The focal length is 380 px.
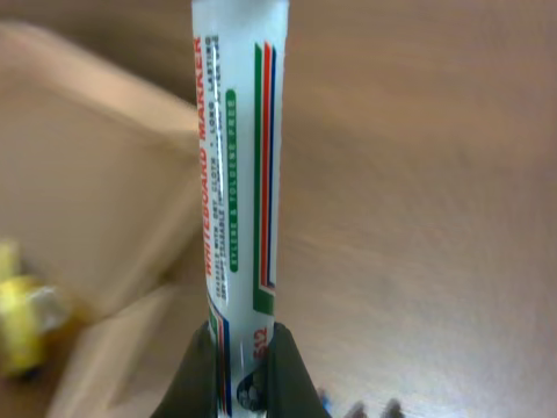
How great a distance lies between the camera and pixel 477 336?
0.28 meters

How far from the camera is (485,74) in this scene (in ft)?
0.91

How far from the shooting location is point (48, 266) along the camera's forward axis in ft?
1.04

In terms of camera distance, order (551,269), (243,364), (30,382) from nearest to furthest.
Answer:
(243,364) < (551,269) < (30,382)

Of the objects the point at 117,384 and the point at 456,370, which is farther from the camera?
the point at 117,384

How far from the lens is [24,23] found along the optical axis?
31.0cm

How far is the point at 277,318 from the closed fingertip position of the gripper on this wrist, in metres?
0.21

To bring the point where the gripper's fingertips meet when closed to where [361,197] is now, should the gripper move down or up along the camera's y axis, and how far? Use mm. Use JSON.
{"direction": "up", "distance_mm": 43}

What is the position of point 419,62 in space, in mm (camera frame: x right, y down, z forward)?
(101, -107, 281)

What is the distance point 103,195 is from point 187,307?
119 millimetres

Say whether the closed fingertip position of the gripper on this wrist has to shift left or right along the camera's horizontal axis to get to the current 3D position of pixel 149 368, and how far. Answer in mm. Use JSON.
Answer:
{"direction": "left", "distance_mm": 102}

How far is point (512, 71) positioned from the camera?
0.905 ft

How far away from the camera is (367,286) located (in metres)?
0.29

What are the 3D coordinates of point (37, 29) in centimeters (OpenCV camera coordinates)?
(-21.1, -15.7, 30.9)

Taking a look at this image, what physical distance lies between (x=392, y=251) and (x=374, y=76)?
0.13 meters

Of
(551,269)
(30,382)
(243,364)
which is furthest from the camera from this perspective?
(30,382)

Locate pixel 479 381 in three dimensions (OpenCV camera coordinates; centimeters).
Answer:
(14.6, 12.5, 28.6)

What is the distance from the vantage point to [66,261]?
31.6 centimetres

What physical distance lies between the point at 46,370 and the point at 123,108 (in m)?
0.24

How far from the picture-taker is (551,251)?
0.914 feet

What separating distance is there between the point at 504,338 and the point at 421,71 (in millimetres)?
201

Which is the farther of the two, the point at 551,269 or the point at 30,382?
the point at 30,382

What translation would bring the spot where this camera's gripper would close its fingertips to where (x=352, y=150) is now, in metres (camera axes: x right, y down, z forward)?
(0.063, -0.079, 0.194)

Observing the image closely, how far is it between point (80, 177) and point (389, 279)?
0.27 meters

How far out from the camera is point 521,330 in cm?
28.2

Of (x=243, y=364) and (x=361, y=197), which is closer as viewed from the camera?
(x=243, y=364)

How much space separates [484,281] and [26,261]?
37.6cm
